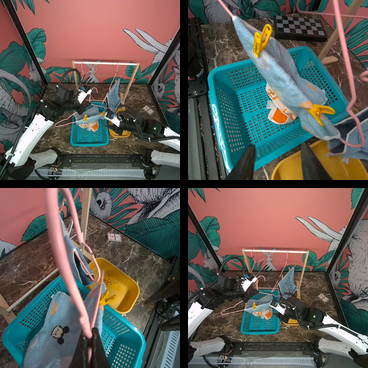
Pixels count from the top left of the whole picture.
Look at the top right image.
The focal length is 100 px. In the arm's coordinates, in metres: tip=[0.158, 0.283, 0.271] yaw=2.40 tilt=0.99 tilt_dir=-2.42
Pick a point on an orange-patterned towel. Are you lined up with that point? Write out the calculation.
Orange-patterned towel: at (278, 117)
Going straight down, the gripper lands at: (265, 151)
Offset right in the image ≈ 0.043 m
Offset up in the image ≈ 0.098 m
Image right, in the arm's axes = (cos(yaw), sin(yaw)) = (cos(2.40), sin(2.40)) = (-0.737, 0.675)
Image up, in the arm's axes = (-sin(yaw), cos(yaw)) = (-0.675, -0.737)
Move = offset right * image right + offset up * image up = 0.043 * (-0.737, 0.675) + 0.098 * (-0.675, -0.737) = (-0.098, -0.043) m
New position = tip + move = (0.158, 0.283) + (-0.098, -0.043) = (0.060, 0.240) m
Distance to move = sqrt((-0.098)^2 + (-0.043)^2) = 0.107 m
Lined up (within 0.02 m)? 0.107 >= 0.02, so no
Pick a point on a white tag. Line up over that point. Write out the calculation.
White tag: at (271, 105)
Going straight down, the gripper lands at: (265, 151)
Offset right in the image ≈ 0.018 m
Offset up in the image ≈ 0.136 m
Image right, in the arm's axes = (cos(yaw), sin(yaw)) = (cos(2.40), sin(2.40)) = (-0.737, 0.675)
Image up, in the arm's axes = (-sin(yaw), cos(yaw)) = (-0.675, -0.737)
Move = offset right * image right + offset up * image up = 0.018 * (-0.737, 0.675) + 0.136 * (-0.675, -0.737) = (-0.105, -0.088) m
New position = tip + move = (0.158, 0.283) + (-0.105, -0.088) = (0.053, 0.195) m
Distance to move = sqrt((-0.105)^2 + (-0.088)^2) = 0.137 m
Lined up already (within 0.02 m)? 0.137 >= 0.02, so no
